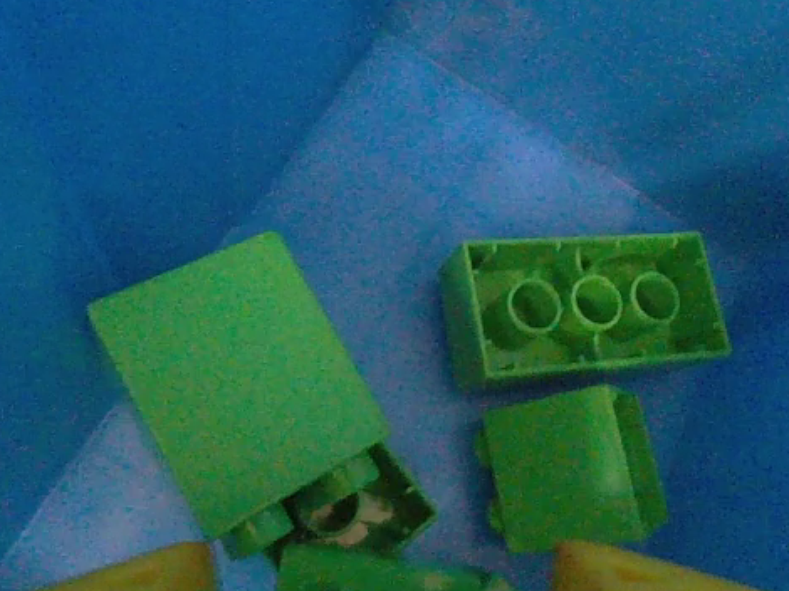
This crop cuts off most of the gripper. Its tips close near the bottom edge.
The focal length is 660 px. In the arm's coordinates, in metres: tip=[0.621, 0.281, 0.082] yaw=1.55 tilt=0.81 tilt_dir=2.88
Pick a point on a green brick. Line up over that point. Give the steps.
Green brick: at (257, 407)
Going straight down, the gripper lands at: (370, 573)
Gap right in the picture ~ -0.018 m
Gap up in the picture ~ 0.024 m
Picture right, in the arm's axes = (cos(yaw), sin(yaw)) = (cos(1.55), sin(1.55)) = (0.021, 1.000)
Picture up, in the arm's axes = (-sin(yaw), cos(yaw)) = (-1.000, 0.021)
Move = gap right * picture right + gap up * picture up = -0.018 * (0.021, 1.000) + 0.024 * (-1.000, 0.021) = (-0.024, -0.017) m
Goal = tip + move = (0.621, 0.281) + (-0.024, -0.017) = (0.597, 0.264) m
Length of the move = sqrt((-0.024)**2 + (-0.017)**2) = 0.029 m
Lined up before moving (within 0.02 m)? 0.029 >= 0.02, so no
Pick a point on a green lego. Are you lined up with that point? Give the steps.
Green lego: at (536, 308)
Going straight down, the gripper lands at: (370, 573)
Gap right in the picture ~ 0.046 m
Gap up in the picture ~ 0.056 m
Picture right, in the arm's axes = (cos(yaw), sin(yaw)) = (cos(1.55), sin(1.55)) = (0.021, 1.000)
Picture up, in the arm's axes = (-sin(yaw), cos(yaw)) = (-1.000, 0.021)
Move = gap right * picture right + gap up * picture up = 0.046 * (0.021, 1.000) + 0.056 * (-1.000, 0.021) = (-0.055, 0.047) m
Goal = tip + move = (0.621, 0.281) + (-0.055, 0.047) = (0.566, 0.328) m
Length of the move = sqrt((-0.055)**2 + 0.047**2) = 0.072 m
Lined up (within 0.02 m)? 0.072 >= 0.02, so no
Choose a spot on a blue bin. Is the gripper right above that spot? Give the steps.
Blue bin: at (752, 81)
Going straight down, the gripper lands at: (370, 573)
Gap right in the picture ~ 0.085 m
Gap up in the picture ~ 0.100 m
Picture right, in the arm's axes = (cos(yaw), sin(yaw)) = (cos(1.55), sin(1.55)) = (0.021, 1.000)
Picture up, in the arm's axes = (-sin(yaw), cos(yaw)) = (-1.000, 0.021)
Move = gap right * picture right + gap up * picture up = 0.085 * (0.021, 1.000) + 0.100 * (-1.000, 0.021) = (-0.098, 0.087) m
Goal = tip + move = (0.621, 0.281) + (-0.098, 0.087) = (0.523, 0.368) m
Length of the move = sqrt((-0.098)**2 + 0.087**2) = 0.131 m
Lined up (within 0.02 m)? 0.131 >= 0.02, so no
